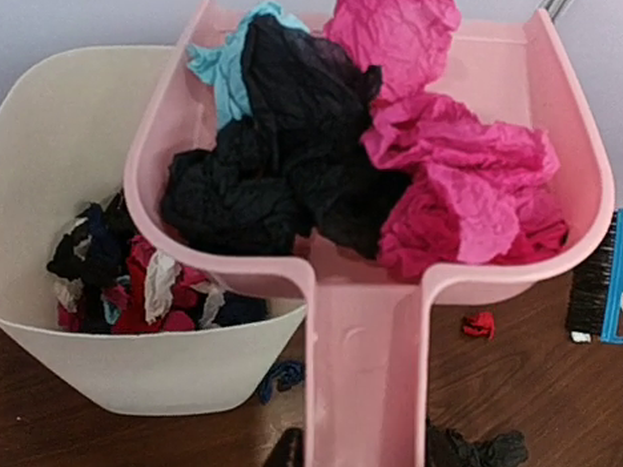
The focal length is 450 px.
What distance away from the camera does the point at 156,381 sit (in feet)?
0.848

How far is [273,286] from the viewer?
10.7cm

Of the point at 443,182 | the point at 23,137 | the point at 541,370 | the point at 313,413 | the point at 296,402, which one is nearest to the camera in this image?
the point at 313,413

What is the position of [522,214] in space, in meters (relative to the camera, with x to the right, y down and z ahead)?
(0.058, -0.005, 0.113)

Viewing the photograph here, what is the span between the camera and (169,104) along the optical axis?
5.29 inches

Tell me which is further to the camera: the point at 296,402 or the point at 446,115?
the point at 296,402

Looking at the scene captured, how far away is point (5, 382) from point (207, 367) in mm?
292

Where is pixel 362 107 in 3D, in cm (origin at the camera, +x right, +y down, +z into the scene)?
(1.4, -3.5, 11.9)

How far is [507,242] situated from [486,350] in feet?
1.547

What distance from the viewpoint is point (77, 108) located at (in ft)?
0.974

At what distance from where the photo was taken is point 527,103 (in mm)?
143

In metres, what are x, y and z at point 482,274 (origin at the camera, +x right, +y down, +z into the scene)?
(0.037, 0.009, 0.092)

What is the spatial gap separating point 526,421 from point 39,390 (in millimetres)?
545

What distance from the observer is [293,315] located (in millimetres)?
204

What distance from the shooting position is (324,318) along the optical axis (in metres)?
0.094

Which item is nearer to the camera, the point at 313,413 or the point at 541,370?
the point at 313,413

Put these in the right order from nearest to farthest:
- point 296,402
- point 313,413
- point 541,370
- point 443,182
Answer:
point 313,413 < point 443,182 < point 296,402 < point 541,370

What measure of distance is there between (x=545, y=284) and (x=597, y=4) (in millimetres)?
478

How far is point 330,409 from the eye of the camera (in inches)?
3.41

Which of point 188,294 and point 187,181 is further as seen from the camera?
point 188,294

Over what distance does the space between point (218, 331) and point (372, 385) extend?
0.112m

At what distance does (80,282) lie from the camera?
359mm

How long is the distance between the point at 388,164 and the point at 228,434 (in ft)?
1.218
